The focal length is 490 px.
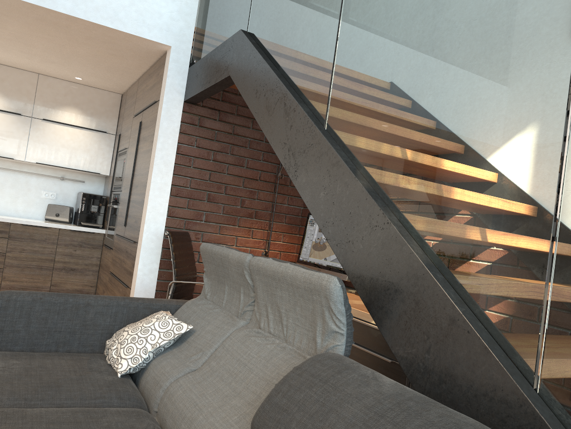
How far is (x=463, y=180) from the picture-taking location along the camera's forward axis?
1.37 meters

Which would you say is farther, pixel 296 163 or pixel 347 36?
pixel 296 163

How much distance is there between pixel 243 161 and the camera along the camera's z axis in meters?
4.16

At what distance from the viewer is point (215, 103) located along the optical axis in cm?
402

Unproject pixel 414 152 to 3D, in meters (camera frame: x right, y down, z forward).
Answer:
(0.41, -0.19, 1.56)

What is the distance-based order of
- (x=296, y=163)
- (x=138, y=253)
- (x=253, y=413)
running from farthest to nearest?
(x=138, y=253)
(x=296, y=163)
(x=253, y=413)

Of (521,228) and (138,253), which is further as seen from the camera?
(138,253)

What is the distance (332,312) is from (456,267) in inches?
16.0

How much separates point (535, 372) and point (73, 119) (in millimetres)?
5383

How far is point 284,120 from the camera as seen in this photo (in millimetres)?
2299

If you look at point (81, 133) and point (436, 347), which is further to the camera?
point (81, 133)

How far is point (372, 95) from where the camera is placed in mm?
1797

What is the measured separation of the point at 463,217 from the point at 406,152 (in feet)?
1.09

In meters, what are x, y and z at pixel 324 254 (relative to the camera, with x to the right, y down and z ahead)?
(0.29, 0.30, 3.71)

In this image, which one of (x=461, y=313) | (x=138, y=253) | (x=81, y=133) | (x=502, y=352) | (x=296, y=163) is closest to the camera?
(x=502, y=352)

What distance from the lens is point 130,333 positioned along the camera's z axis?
223 centimetres

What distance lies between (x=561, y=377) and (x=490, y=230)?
0.38 m

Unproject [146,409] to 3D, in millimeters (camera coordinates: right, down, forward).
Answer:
(-539, 753, 1915)

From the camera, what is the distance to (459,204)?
1.37m

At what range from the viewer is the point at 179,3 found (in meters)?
3.85

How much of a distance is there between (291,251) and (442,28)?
305cm

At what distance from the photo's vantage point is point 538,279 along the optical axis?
3.73ft

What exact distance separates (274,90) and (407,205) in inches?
45.1
